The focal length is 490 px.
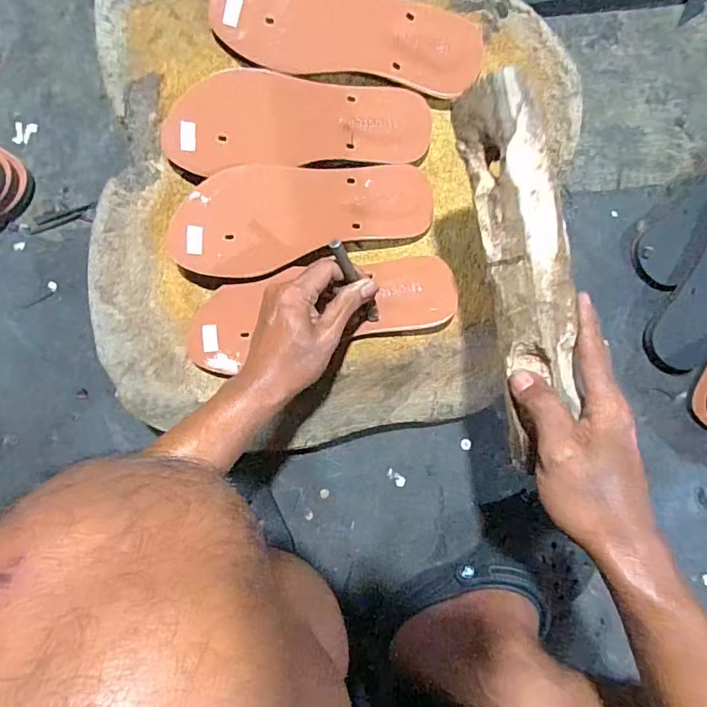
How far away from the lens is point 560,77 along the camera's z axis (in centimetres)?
47.6

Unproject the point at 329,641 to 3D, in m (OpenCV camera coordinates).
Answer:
(-0.011, 0.123, 0.213)

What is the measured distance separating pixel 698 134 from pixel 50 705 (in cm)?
74.6

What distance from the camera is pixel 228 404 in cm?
37.7

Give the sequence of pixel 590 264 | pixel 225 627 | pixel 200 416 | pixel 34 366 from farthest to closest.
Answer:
pixel 590 264 > pixel 34 366 > pixel 200 416 > pixel 225 627

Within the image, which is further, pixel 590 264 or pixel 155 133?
pixel 590 264

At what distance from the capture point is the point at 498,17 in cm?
46.9

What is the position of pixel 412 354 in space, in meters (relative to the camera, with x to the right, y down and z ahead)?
(0.055, 0.000, 0.475)

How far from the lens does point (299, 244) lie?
462 mm

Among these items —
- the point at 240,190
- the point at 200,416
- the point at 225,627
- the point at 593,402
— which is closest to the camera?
the point at 225,627

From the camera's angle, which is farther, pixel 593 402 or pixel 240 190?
pixel 240 190

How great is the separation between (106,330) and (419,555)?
398 millimetres

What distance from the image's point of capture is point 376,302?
460 mm

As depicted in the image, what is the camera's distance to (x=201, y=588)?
12.3 centimetres

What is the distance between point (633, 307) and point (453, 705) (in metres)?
0.448

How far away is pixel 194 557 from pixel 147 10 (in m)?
0.504

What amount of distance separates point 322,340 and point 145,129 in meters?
0.267

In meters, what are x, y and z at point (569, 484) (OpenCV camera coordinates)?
(0.128, 0.078, 0.299)

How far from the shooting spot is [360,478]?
1.794 feet

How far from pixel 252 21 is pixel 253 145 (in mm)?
107

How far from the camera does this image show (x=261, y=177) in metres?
0.452

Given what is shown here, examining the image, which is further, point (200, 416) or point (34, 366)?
point (34, 366)

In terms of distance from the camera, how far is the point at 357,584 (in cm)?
53.6
